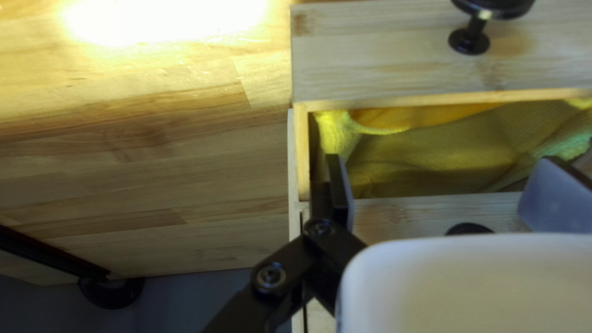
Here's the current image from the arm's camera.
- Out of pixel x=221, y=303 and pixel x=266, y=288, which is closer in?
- pixel x=266, y=288
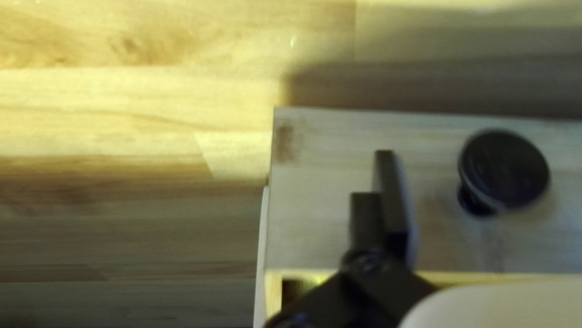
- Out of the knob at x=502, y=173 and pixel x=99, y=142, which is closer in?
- the knob at x=502, y=173
